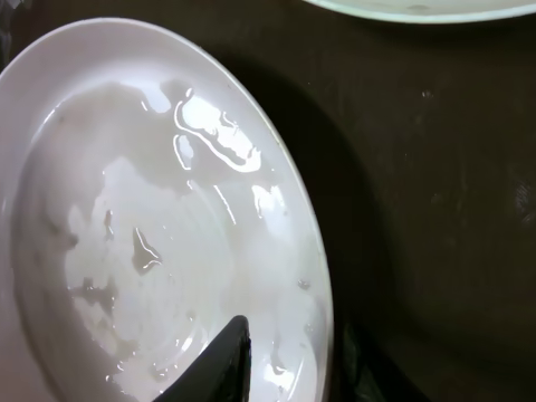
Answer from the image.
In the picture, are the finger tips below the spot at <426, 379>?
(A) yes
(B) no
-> B
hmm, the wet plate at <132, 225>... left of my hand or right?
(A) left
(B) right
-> A
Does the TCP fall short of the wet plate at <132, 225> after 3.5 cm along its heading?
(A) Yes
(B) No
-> A
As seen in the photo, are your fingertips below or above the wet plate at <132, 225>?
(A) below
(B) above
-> A
